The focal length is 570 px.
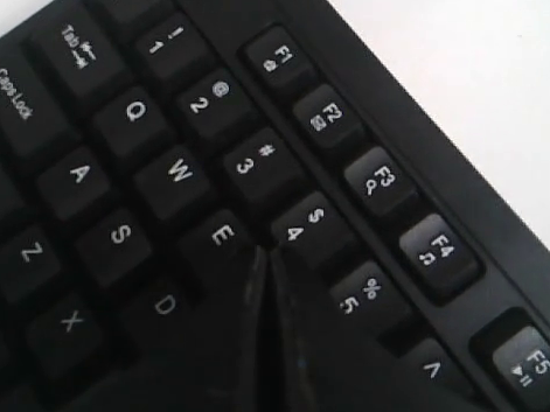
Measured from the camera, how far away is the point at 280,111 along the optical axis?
0.135 meters

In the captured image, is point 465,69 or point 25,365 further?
point 465,69

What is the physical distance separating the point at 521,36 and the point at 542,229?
0.172ft

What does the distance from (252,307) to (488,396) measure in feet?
0.198

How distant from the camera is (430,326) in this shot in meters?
0.125

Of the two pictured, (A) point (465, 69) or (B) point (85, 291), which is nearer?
(B) point (85, 291)

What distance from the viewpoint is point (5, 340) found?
131mm

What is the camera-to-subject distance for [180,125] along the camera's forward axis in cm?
13.6

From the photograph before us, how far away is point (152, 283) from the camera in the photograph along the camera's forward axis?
130mm

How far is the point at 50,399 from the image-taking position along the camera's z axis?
12.8 centimetres

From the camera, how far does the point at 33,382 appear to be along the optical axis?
13.0cm

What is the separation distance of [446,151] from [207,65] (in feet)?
0.197

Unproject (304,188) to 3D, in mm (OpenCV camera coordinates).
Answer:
(7, -4, 131)

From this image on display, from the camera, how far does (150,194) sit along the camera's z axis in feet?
0.437

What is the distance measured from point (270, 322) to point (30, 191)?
0.071m

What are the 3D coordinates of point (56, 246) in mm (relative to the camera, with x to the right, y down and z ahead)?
(-51, 9, 134)

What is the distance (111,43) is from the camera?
141mm

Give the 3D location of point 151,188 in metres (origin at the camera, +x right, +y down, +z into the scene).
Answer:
(-0.029, -0.004, 0.133)

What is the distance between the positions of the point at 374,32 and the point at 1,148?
4.03 inches

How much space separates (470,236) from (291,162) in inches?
1.66
